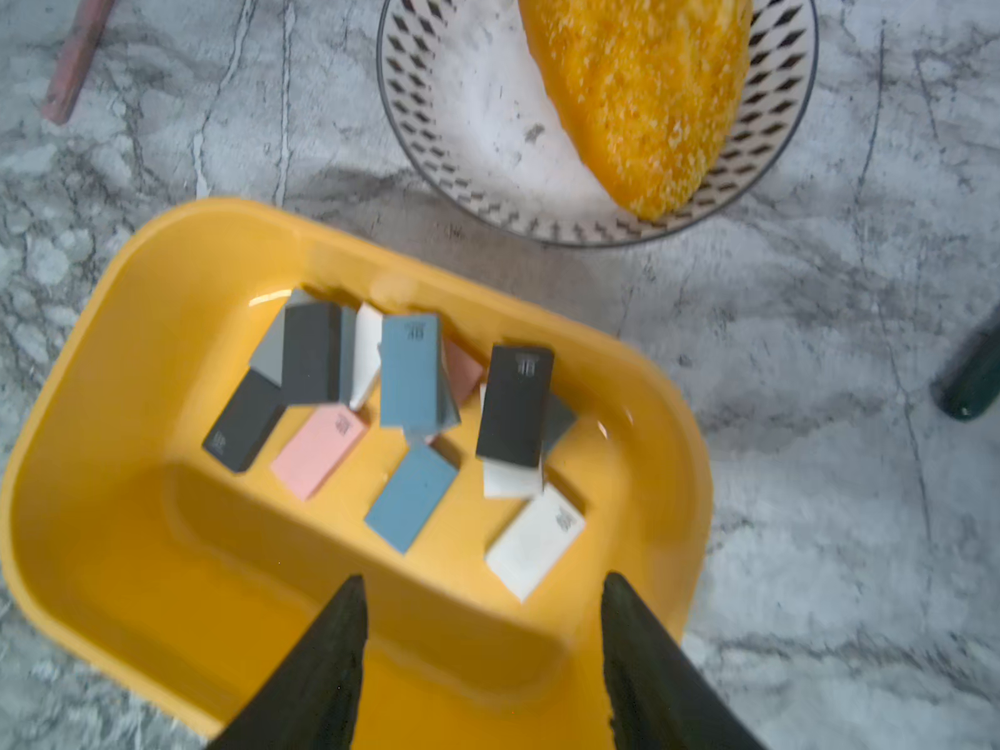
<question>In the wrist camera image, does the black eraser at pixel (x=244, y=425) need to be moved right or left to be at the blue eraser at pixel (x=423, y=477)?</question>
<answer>right</answer>
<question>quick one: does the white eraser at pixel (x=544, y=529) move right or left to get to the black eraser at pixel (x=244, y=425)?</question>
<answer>left</answer>
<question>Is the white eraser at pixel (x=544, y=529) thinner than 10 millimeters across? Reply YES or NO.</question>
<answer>NO</answer>
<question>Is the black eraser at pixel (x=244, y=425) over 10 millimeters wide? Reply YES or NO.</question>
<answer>YES</answer>
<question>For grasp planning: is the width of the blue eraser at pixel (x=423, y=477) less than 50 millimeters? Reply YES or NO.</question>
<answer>YES</answer>
